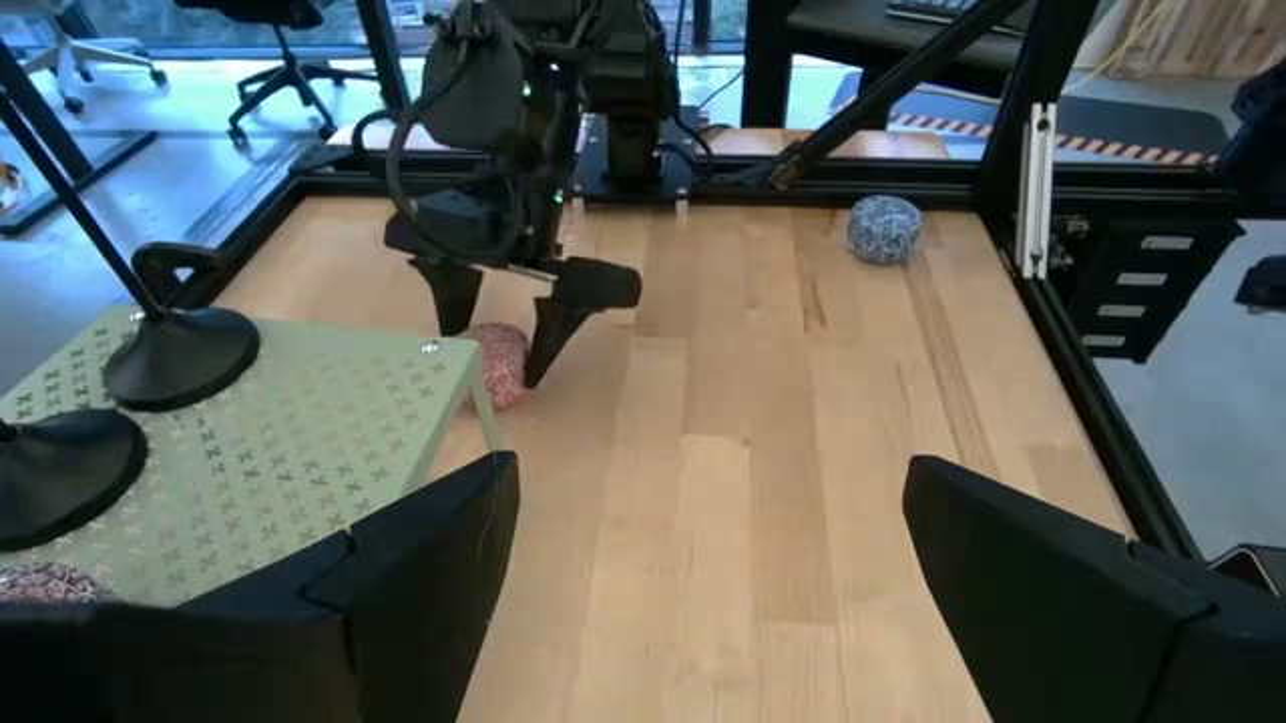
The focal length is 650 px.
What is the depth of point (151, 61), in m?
3.22
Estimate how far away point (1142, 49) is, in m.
2.84
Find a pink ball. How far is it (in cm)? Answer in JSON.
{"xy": [503, 340], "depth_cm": 48.1}
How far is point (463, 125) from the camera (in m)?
0.34
